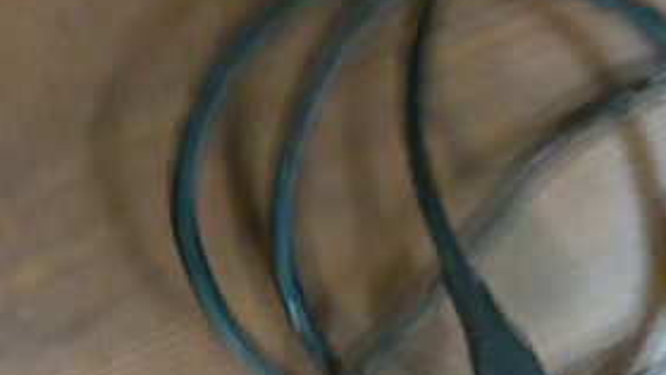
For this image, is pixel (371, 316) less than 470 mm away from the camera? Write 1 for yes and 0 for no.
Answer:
1
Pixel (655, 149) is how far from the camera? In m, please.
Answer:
approximately 0.209 m
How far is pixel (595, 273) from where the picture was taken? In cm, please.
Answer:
approximately 20.9 cm
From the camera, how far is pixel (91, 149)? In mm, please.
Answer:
approximately 190 mm
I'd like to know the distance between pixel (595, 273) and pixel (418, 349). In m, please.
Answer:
approximately 0.053 m
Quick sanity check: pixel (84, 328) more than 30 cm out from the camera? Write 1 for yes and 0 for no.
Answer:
0
